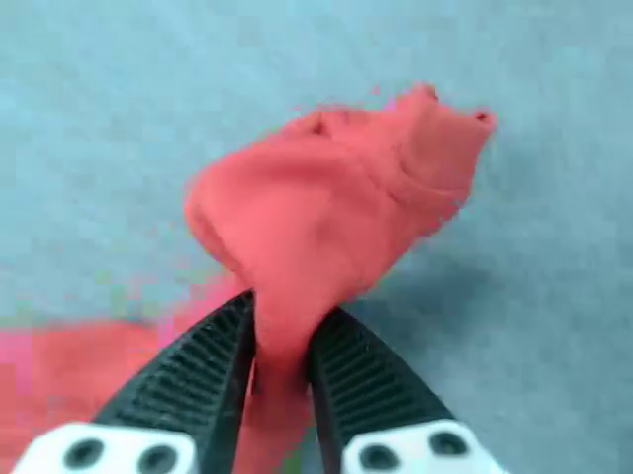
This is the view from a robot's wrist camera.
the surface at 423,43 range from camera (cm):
24.0
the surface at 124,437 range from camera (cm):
7.4
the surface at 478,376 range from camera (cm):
21.7
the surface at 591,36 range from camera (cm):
22.7
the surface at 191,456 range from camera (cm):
7.1
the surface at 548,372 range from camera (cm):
21.2
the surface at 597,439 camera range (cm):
20.6
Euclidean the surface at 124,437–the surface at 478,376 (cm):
18.4
